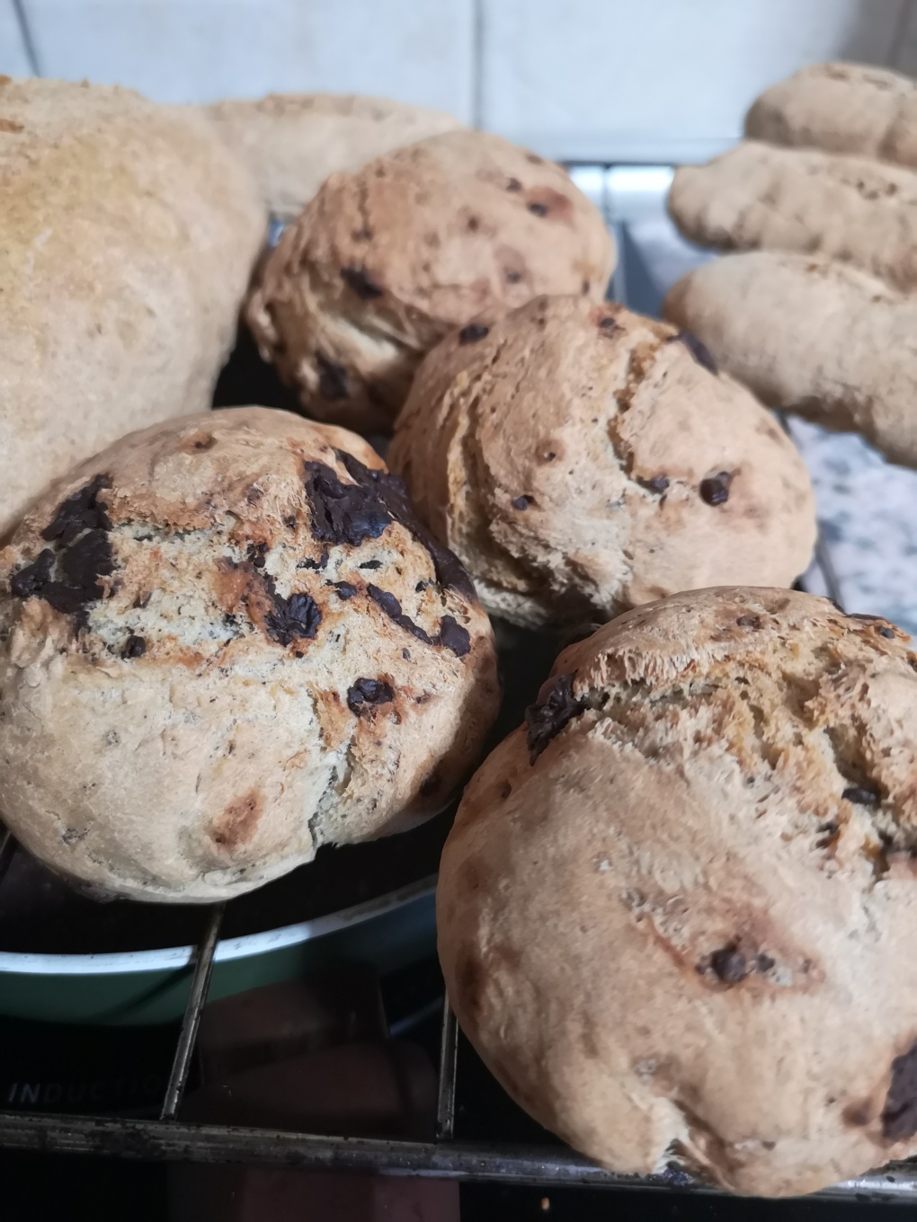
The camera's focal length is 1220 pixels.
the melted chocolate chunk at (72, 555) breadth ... 1.5 cm.
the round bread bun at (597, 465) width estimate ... 8.6 cm.
